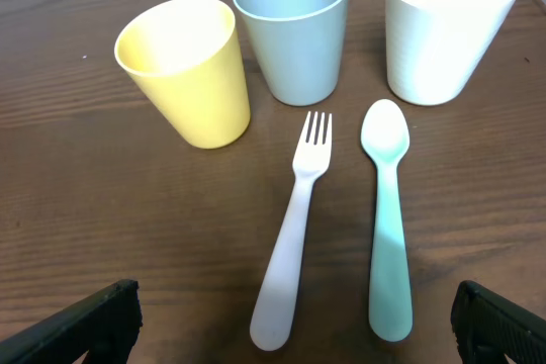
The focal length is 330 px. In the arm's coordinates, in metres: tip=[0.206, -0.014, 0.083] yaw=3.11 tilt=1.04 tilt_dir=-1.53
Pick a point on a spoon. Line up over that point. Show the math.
Spoon: pixel (384, 129)
Going straight down, the gripper lands at: (310, 344)
Gap right in the image: about 0.059 m
Gap up in the image: about 0.139 m
Image right, in the arm's axes = (cos(yaw), sin(yaw)) = (cos(3.11), sin(3.11)) = (-1.000, 0.032)
Image up, in the arm's axes = (-sin(yaw), cos(yaw)) = (-0.032, -1.000)
Move = gap right * image right + gap up * image up = 0.059 * (-1.000, 0.032) + 0.139 * (-0.032, -1.000) = (-0.063, -0.137) m
New position = tip + move = (0.206, -0.014) + (-0.063, -0.137) = (0.143, -0.151) m
Distance to move = sqrt((-0.063)^2 + (-0.137)^2) = 0.151 m
Lined up already (within 0.02 m)? 0.151 >= 0.02, so no
